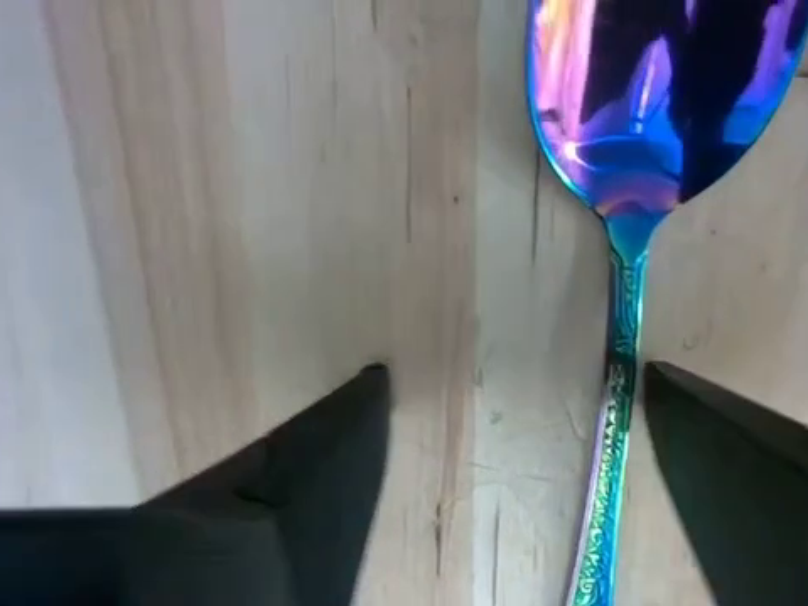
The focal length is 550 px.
TCP line-up move for the spoon at 658,75:
1.8 cm right / 5.9 cm up
depth to the spoon at 658,75:
8.7 cm
